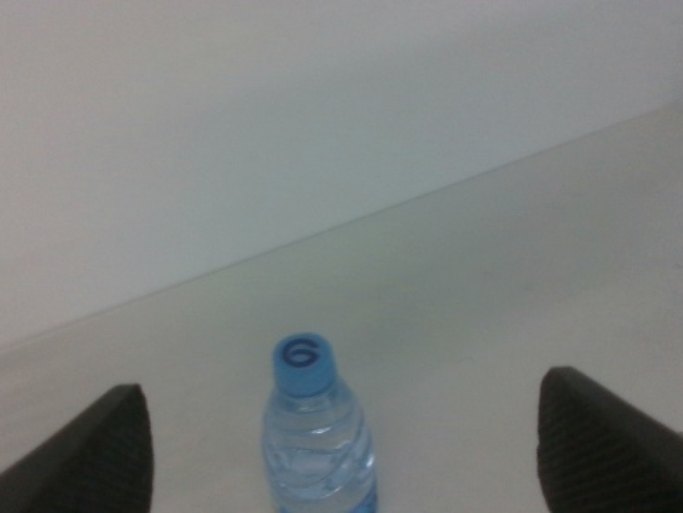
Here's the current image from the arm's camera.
- gap fingertips the bottle: 0.218 m
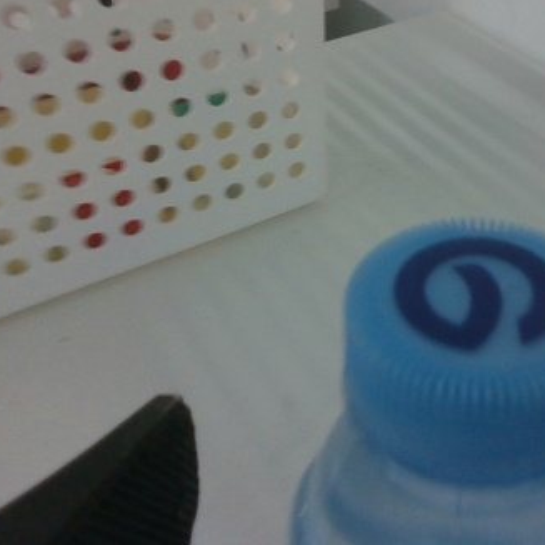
- gap fingertips the blue cap near (480, 337): 0.189 m
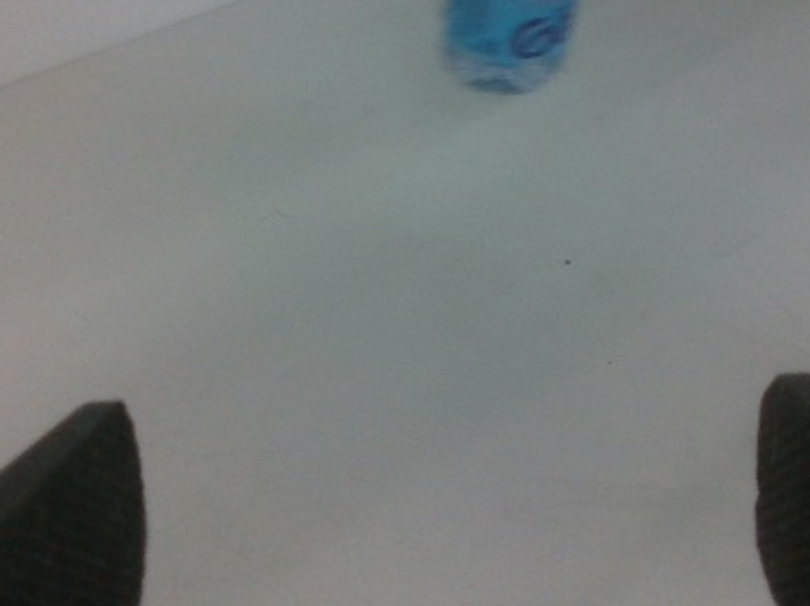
- gap fingertips the bottle near (510, 14): 0.440 m
